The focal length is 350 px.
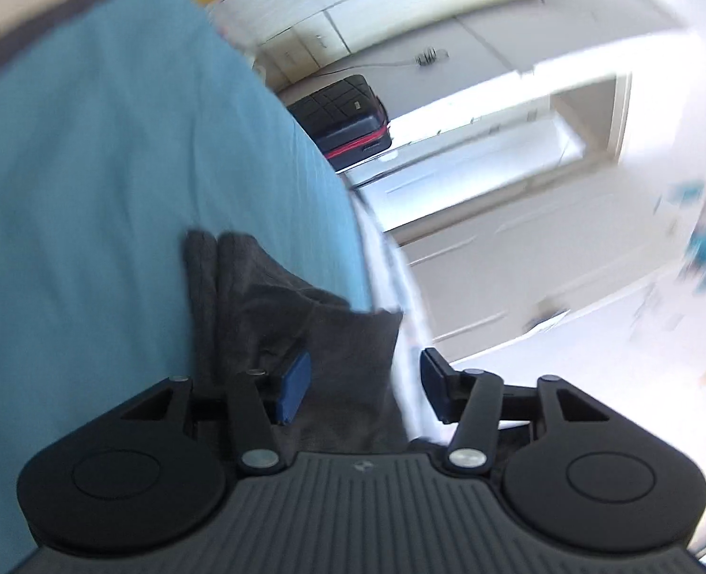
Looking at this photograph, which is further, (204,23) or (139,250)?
(204,23)

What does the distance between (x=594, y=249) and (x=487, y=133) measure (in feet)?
4.982

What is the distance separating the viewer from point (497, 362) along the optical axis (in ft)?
5.959

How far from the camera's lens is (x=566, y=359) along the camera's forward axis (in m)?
1.669

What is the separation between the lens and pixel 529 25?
1.311 metres

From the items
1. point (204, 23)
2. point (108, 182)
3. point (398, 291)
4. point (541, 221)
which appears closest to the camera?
point (108, 182)

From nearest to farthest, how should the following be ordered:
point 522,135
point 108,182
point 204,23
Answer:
1. point 108,182
2. point 204,23
3. point 522,135

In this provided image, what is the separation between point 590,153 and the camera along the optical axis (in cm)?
187.6

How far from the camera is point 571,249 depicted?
1757 millimetres

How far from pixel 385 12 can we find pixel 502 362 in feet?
6.595

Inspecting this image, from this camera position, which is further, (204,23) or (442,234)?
(442,234)

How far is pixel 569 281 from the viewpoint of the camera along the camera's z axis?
5.631 ft

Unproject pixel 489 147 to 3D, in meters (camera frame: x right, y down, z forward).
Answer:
(1.155, -1.177, 2.659)

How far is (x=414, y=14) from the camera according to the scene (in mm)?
1475

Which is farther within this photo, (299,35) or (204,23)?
(299,35)

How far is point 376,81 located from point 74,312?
1.770m

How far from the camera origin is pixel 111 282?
5.58 inches

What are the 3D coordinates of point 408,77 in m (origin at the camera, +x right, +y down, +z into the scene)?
(0.262, -1.005, 1.466)

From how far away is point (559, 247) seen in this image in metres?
1.796

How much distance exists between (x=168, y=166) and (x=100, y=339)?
0.443ft

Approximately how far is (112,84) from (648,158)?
273.2 cm

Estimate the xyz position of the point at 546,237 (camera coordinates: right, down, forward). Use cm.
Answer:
(114.2, -28.9, 185.1)

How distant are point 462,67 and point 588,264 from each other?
127.5cm
